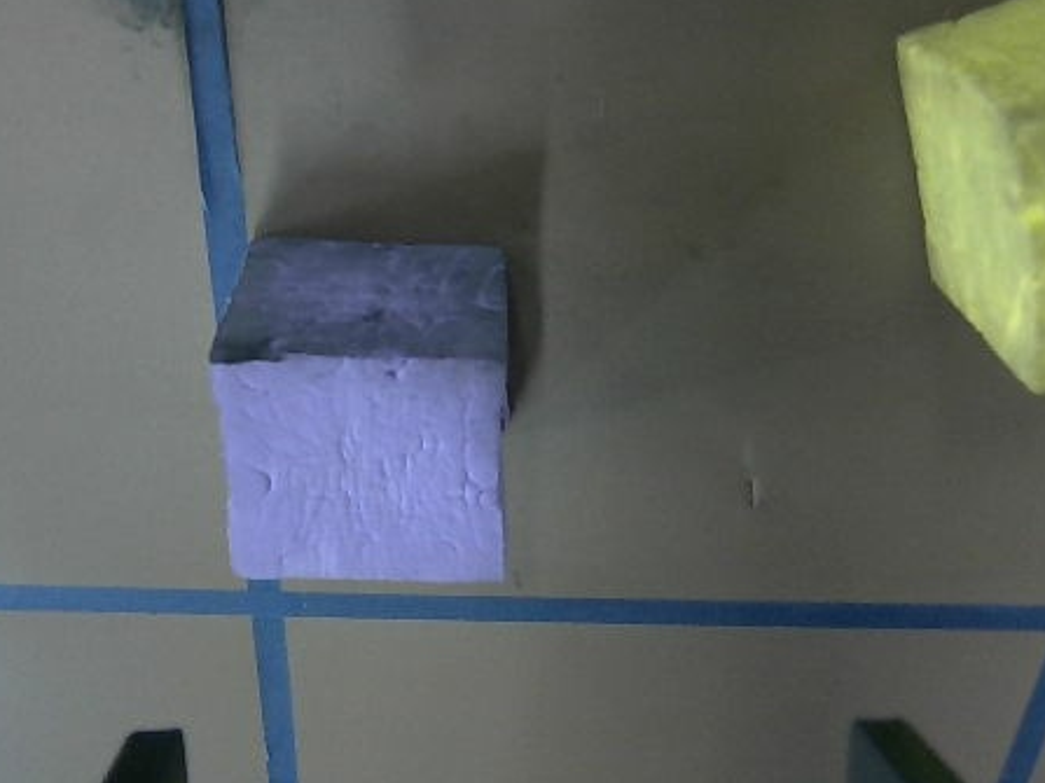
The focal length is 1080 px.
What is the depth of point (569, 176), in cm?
25.6
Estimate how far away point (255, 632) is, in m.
0.329
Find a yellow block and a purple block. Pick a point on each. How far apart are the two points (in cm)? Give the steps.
Yellow block: pixel (1034, 92), depth ≈ 19.2 cm
Purple block: pixel (358, 354), depth ≈ 21.5 cm
Gap across the image ≈ 13.0 cm
Depth gap = 21.5 - 19.2 = 2.3 cm
Straight-line distance = √(gap across the image² + depth gap²) = √(13.0² + 2.3²) = 13.2 cm
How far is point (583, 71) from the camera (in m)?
0.244
